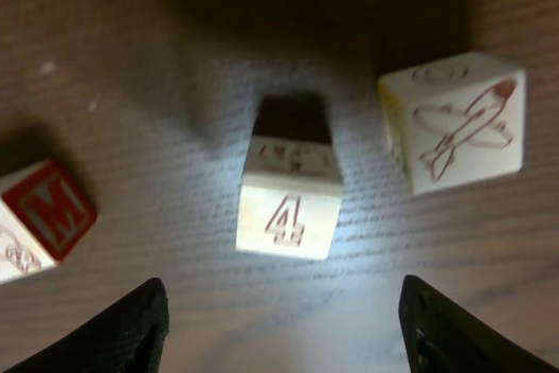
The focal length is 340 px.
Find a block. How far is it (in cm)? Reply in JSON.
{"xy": [453, 99], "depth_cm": 8.7}
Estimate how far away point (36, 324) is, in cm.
17.5
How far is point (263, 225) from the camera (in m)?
0.105
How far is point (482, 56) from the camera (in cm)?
10.1
